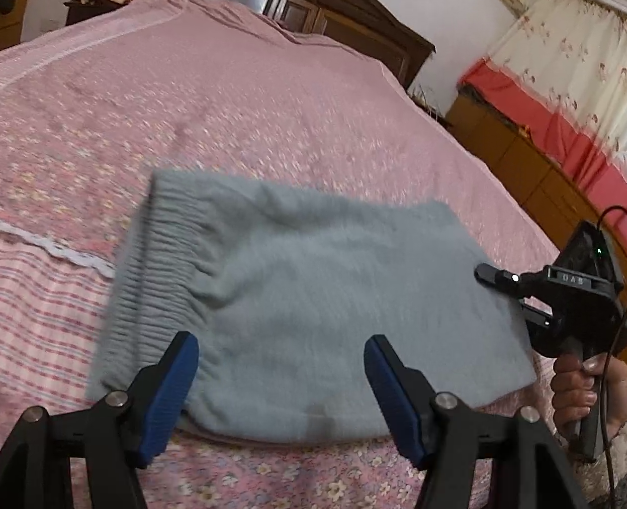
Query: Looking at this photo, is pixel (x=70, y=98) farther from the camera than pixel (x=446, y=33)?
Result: no
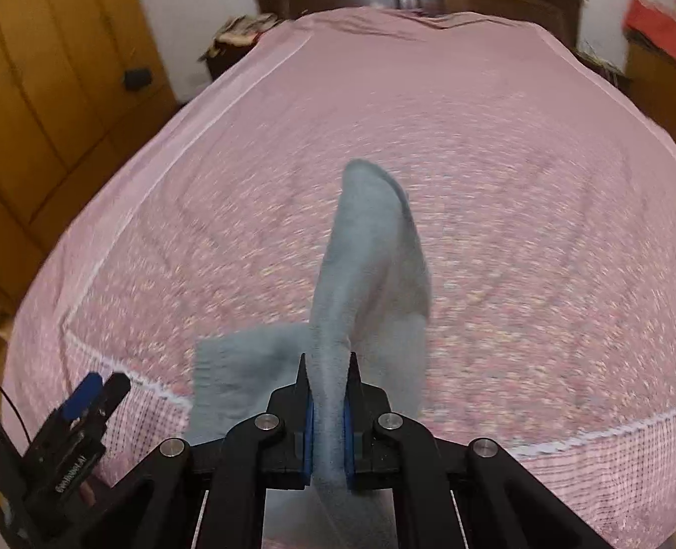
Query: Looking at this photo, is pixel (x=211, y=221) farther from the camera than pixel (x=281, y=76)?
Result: no
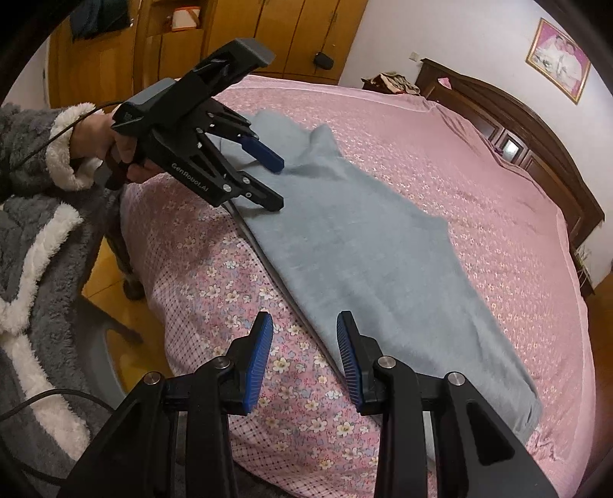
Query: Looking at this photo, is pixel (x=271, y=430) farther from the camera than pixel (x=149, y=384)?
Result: yes
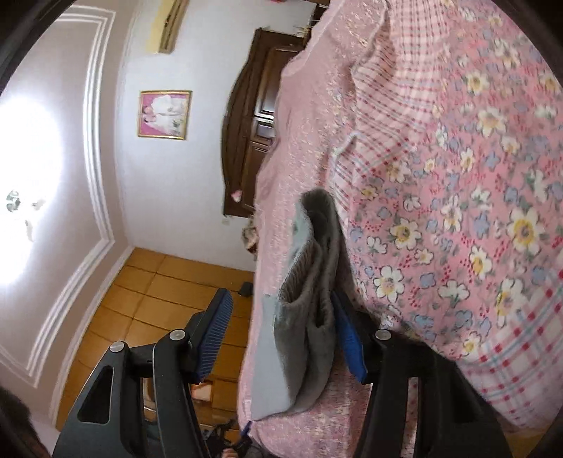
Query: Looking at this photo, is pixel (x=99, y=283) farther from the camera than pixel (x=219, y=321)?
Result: yes
